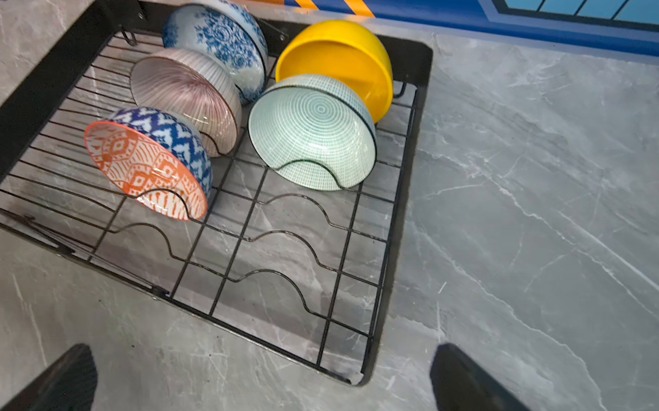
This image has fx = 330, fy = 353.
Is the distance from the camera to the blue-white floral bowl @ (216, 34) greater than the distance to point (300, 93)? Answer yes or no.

Yes

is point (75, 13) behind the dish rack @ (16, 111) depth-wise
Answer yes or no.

Yes

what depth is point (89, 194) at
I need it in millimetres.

322 mm from the camera.

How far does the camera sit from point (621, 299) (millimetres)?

Close to 314 mm.

